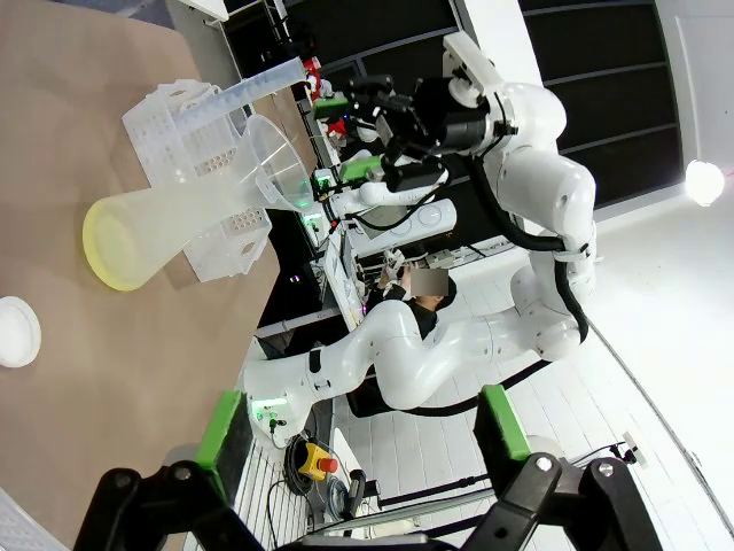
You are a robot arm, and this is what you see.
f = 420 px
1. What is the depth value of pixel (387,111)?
41.6 cm
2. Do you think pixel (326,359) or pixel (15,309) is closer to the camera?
Pixel (15,309)
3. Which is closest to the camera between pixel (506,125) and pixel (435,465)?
Pixel (506,125)
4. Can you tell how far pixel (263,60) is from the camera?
355.0 cm
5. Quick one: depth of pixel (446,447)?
293.0 cm
